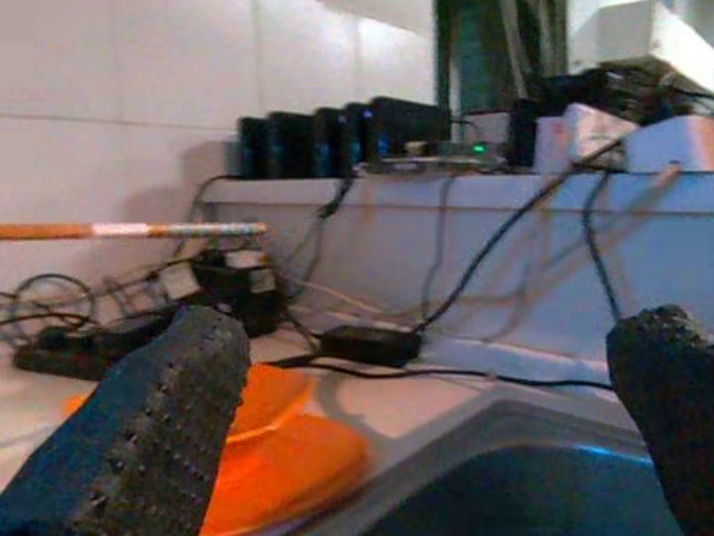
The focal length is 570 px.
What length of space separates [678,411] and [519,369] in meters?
0.558

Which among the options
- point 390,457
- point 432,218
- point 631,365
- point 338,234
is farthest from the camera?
point 338,234

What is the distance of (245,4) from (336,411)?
2.644 ft

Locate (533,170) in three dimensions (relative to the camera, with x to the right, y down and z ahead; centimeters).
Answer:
(19.8, -10.9, 62.7)

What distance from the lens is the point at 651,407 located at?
0.281 feet

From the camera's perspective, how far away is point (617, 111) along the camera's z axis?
0.566m

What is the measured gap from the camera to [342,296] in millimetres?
799

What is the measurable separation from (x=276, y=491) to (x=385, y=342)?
0.301 metres

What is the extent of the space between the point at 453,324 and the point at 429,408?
14.1cm

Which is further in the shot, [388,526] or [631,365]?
[388,526]

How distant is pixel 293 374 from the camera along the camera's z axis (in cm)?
50.5

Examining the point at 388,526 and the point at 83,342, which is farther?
the point at 83,342

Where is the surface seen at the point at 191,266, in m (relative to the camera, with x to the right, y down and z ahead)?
(-0.245, -0.002, 0.849)

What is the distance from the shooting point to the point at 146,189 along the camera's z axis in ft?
3.096

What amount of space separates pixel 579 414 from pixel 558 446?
60mm

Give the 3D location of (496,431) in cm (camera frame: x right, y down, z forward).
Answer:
(12.8, 15.0, 50.9)

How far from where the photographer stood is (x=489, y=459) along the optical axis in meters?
0.481

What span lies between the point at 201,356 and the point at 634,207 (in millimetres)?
495

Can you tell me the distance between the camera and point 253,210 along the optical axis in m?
0.926

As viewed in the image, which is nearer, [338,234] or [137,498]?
[137,498]

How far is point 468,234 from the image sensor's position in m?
0.633

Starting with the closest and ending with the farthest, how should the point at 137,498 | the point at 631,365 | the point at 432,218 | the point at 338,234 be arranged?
the point at 137,498, the point at 631,365, the point at 432,218, the point at 338,234

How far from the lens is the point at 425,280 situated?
2.264 feet
